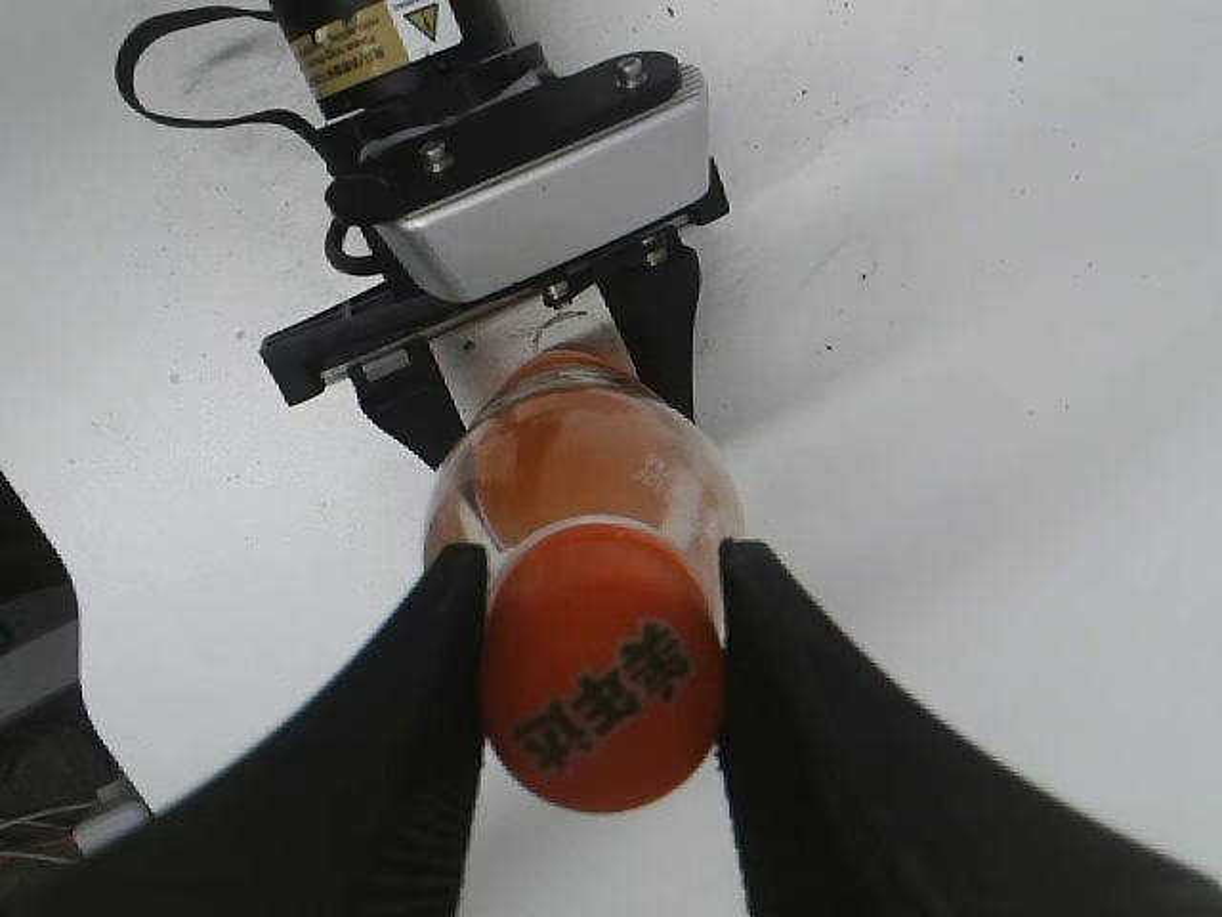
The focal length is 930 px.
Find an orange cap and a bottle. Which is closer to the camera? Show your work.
Orange cap: pixel (604, 677), depth: about 10.3 cm
Bottle: pixel (596, 497), depth: about 13.5 cm
Comparison: 10.3 < 13.5
Answer: orange cap
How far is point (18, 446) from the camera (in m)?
0.325
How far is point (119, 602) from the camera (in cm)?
33.3
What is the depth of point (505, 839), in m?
0.353
